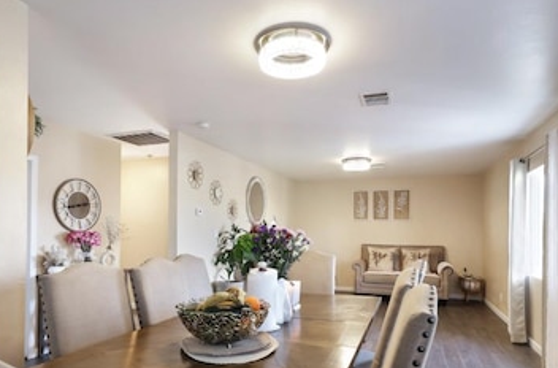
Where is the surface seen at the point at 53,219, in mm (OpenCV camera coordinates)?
(-2284, 373, 3876)

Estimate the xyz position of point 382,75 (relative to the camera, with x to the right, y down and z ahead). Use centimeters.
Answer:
(70, -72, 288)

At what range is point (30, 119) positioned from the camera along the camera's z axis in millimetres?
2219

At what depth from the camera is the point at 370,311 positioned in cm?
225

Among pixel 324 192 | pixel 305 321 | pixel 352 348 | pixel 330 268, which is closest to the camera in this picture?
pixel 352 348

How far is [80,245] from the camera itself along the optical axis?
3.99 metres

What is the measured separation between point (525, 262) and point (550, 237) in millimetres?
1299

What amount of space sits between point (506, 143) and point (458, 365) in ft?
8.90

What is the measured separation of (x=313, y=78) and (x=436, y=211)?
17.8ft

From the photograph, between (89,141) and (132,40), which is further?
(89,141)

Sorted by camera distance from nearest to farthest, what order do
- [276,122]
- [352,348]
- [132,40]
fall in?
[352,348], [132,40], [276,122]

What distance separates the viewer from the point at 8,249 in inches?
70.0

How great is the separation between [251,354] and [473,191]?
7.04 meters

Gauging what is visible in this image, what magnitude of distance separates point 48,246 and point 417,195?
624 centimetres

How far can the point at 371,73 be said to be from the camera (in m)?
2.86

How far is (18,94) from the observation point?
191 cm

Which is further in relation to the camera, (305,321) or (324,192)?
(324,192)

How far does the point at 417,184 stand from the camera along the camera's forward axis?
303 inches

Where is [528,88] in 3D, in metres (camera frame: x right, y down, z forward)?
(1.83, -0.68, 3.15)

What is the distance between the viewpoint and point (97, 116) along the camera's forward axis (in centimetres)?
372

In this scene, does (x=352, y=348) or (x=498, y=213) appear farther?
(x=498, y=213)

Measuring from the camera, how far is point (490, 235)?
6.48m

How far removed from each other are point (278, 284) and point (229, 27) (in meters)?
1.38
